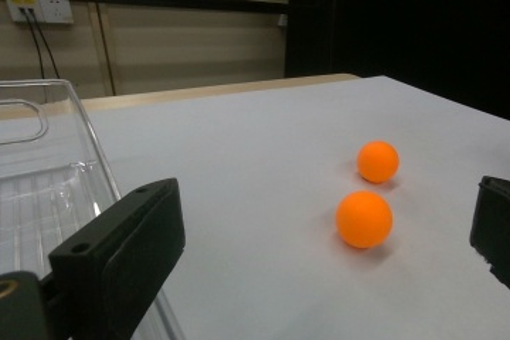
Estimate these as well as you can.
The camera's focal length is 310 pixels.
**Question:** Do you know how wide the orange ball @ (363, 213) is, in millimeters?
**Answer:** 37 mm

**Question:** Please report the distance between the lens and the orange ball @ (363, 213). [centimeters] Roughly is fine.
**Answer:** 20 cm

